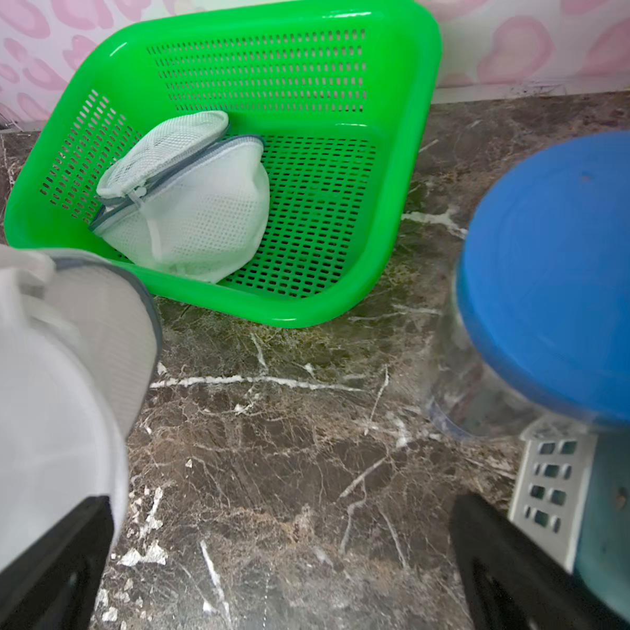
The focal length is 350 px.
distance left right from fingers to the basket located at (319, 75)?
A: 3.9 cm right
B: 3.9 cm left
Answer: A
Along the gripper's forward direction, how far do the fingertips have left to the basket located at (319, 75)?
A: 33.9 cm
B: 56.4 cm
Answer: A
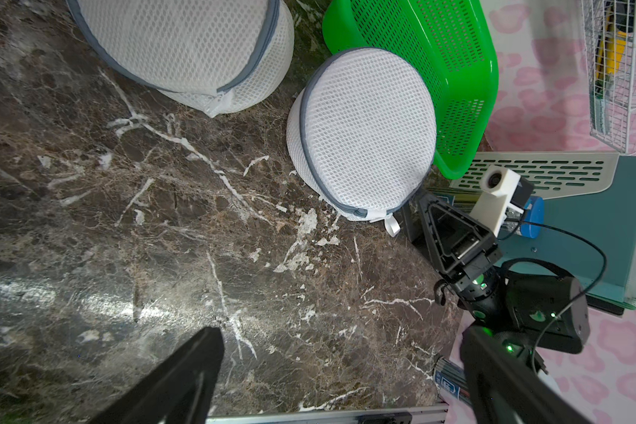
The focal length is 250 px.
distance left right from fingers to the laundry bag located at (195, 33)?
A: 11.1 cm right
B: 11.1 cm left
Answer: B
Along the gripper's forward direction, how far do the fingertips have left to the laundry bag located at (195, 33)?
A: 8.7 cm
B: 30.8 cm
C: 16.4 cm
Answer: C
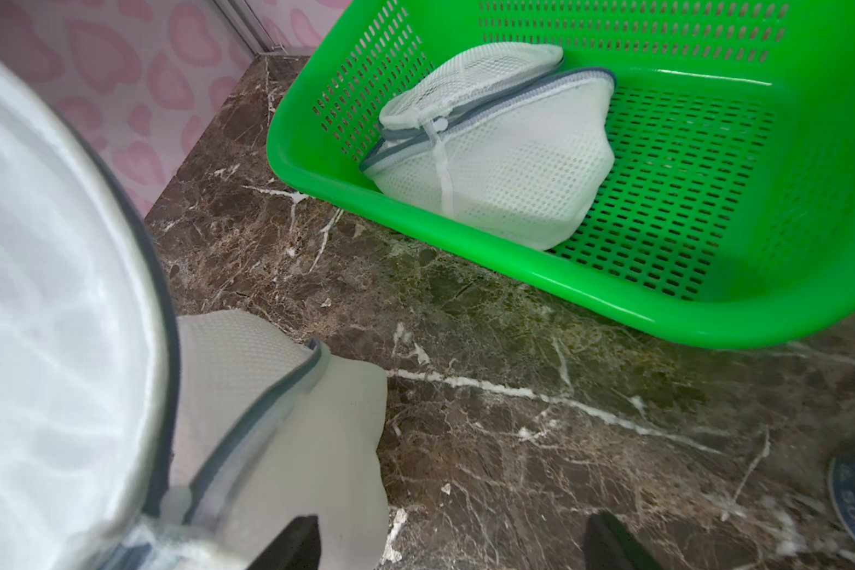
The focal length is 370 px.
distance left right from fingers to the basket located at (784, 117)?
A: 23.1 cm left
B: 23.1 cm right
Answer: B
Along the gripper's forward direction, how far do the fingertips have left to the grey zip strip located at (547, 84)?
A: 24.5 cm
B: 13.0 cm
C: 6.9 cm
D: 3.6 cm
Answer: A
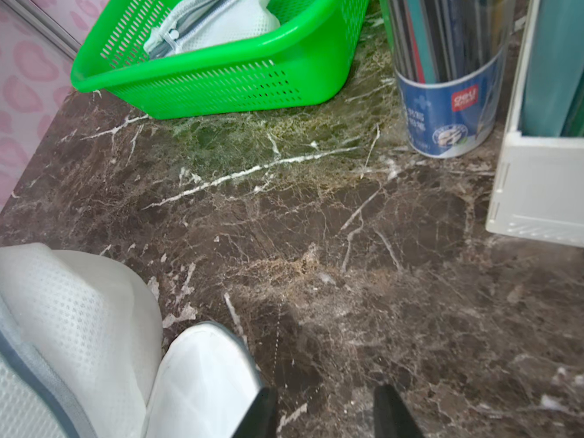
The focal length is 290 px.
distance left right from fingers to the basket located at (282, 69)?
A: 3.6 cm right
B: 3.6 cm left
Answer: B
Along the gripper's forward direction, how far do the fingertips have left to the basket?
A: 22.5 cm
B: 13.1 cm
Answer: A
